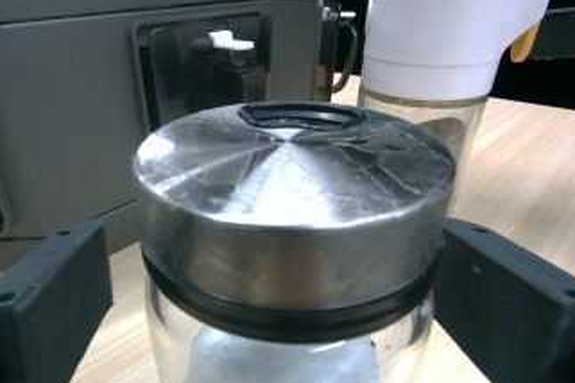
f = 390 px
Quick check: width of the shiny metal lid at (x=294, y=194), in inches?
1.9 inches
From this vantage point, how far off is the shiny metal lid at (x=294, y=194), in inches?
2.3 inches
